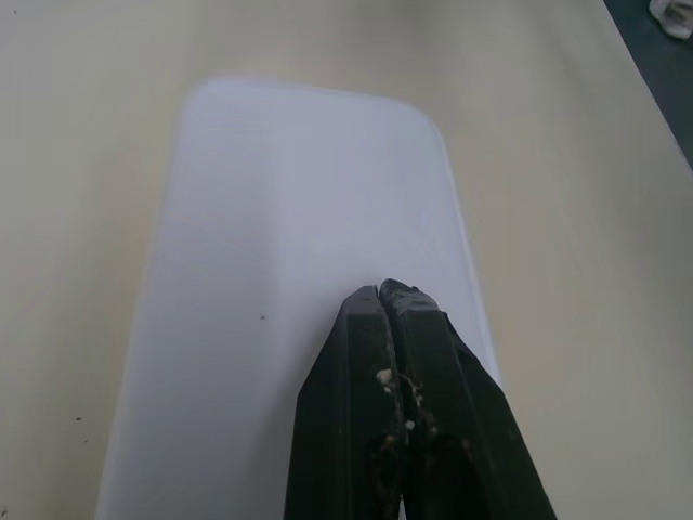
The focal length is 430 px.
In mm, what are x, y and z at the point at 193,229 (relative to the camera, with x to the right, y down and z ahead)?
(-35, -7, 96)

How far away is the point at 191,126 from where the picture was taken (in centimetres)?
11.1

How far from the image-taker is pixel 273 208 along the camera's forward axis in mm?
103

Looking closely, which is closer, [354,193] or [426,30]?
[354,193]

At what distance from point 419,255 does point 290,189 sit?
3.6 cm

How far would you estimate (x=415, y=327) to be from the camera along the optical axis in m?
0.069

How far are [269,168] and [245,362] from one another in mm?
49

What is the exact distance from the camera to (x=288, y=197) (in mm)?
106

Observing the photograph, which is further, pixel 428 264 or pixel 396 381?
pixel 428 264

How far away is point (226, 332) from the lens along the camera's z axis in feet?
0.284

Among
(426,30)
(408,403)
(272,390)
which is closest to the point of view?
(408,403)

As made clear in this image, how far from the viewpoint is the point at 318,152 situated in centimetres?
11.5

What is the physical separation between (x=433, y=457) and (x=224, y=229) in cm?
6.6

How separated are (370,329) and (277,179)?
0.053m

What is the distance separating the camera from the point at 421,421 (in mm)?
57

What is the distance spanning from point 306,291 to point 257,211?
0.076ft

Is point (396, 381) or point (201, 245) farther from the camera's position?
point (201, 245)

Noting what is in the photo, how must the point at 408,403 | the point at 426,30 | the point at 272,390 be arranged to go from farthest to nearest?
1. the point at 426,30
2. the point at 272,390
3. the point at 408,403

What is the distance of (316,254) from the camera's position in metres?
0.101

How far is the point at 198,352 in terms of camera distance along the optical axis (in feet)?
0.272

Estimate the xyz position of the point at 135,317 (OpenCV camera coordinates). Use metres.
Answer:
(-0.044, 0.012, 0.088)

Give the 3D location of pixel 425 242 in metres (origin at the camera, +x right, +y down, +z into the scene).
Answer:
(0.020, -0.005, 0.112)
